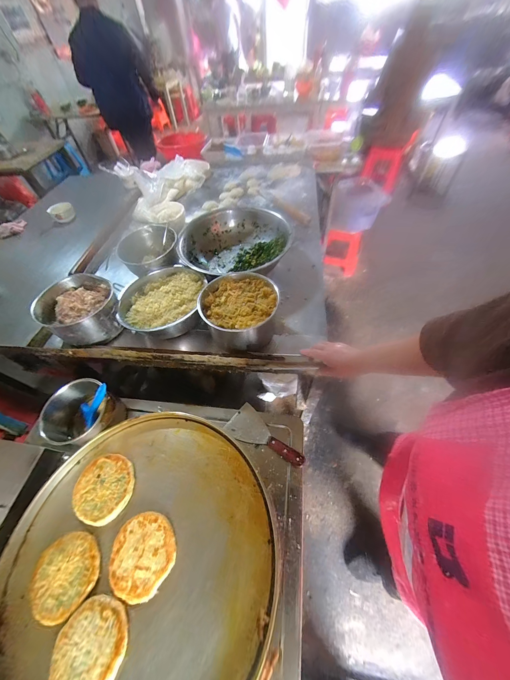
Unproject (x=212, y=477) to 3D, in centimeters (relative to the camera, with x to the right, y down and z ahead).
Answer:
(-9.4, 30.4, 52.7)

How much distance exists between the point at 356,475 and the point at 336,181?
170.4 centimetres

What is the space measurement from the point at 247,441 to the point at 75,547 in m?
0.385

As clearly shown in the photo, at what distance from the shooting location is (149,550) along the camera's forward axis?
17.91 inches

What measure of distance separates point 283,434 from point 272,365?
0.178 m

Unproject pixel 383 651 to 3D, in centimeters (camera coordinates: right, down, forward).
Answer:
(44.2, 106.8, 81.8)

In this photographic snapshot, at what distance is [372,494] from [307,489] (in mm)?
287

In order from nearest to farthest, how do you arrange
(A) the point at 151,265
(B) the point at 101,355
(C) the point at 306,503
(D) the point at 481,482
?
1. (D) the point at 481,482
2. (B) the point at 101,355
3. (A) the point at 151,265
4. (C) the point at 306,503

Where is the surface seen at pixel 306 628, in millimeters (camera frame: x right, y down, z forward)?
(185, 1036, 858)

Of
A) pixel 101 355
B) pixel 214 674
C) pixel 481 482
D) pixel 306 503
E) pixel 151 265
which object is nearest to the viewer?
pixel 481 482

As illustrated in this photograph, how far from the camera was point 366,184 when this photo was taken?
1.675 meters

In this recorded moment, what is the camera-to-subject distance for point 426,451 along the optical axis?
0.280 metres

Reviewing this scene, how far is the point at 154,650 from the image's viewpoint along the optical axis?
39.2cm

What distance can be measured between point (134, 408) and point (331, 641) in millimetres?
1072

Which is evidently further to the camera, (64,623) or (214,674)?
(64,623)

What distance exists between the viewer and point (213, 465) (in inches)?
21.28

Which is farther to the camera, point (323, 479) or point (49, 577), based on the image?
point (323, 479)

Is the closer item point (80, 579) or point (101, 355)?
point (80, 579)

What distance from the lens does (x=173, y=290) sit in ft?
2.355

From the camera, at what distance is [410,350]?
4.692 ft

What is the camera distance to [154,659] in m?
0.386

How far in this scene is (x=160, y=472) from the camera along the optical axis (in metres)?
0.544

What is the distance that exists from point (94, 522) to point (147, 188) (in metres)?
1.222
